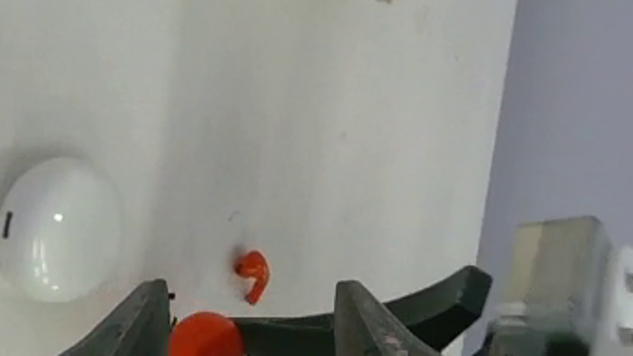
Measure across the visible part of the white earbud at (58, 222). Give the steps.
True size ≈ 4.7 cm
Edges: (58, 159), (58, 301)
Apparent size = 301 - 159 = 142 px
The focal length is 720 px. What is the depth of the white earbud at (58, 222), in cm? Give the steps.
Distance from the camera = focal length * true size / apparent size = 720 * 4.7 / 142 = 23.8 cm
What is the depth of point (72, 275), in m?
0.241
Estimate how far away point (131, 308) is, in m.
0.122
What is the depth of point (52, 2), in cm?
23.9
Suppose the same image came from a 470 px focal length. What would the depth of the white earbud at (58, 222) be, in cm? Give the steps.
Distance from the camera = focal length * true size / apparent size = 470 * 4.7 / 142 = 15.6 cm
